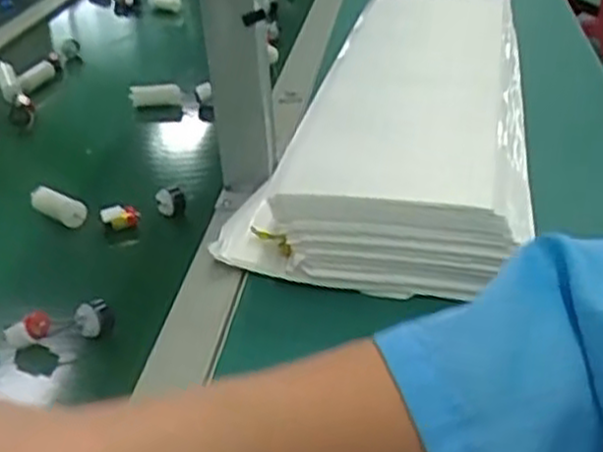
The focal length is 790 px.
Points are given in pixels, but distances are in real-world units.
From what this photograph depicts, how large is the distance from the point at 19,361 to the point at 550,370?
342 millimetres

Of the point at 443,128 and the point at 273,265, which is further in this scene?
the point at 443,128

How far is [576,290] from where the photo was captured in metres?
0.297

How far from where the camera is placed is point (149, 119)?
2.722ft

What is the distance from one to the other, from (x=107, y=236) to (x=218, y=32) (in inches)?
6.98

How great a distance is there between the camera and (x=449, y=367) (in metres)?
0.287

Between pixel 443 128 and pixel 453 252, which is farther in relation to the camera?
pixel 443 128

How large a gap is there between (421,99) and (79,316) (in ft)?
1.096

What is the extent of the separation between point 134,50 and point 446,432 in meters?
0.955

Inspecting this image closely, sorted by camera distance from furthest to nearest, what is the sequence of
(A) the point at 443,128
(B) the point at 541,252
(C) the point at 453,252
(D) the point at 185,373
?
(A) the point at 443,128
(D) the point at 185,373
(C) the point at 453,252
(B) the point at 541,252

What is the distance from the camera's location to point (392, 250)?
498mm

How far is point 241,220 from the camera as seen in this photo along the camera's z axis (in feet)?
1.846

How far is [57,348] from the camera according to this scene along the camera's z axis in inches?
19.53

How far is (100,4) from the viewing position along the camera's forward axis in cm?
117.5

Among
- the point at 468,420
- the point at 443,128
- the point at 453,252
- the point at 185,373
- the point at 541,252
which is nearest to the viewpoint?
the point at 468,420

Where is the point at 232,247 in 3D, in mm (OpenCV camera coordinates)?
(-47, 15, 539)

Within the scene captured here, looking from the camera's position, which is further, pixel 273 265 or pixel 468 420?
pixel 273 265

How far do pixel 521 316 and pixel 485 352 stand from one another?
0.024 metres

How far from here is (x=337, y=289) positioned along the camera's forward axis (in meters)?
0.517

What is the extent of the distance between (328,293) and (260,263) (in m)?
0.050

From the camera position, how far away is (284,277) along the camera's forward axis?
20.53 inches

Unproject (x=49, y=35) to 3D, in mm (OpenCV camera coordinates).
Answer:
(-425, -322, 1311)

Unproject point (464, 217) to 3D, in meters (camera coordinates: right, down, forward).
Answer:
(0.100, -0.005, 0.487)
